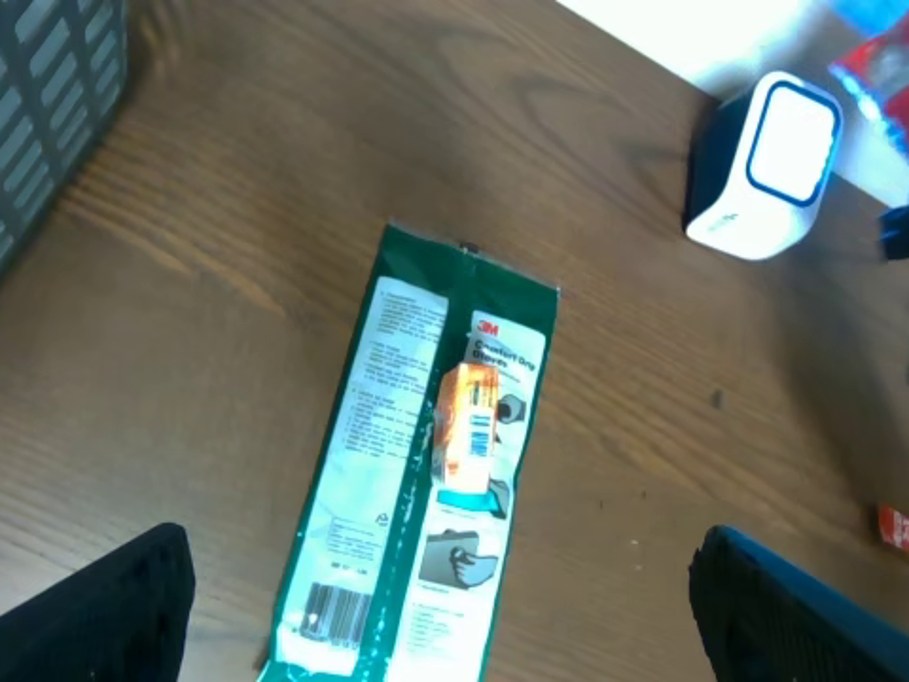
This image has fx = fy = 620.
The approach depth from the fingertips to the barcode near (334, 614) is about 18 centimetres.
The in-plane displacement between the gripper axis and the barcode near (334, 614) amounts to 6 centimetres to the left and 23 centimetres down.
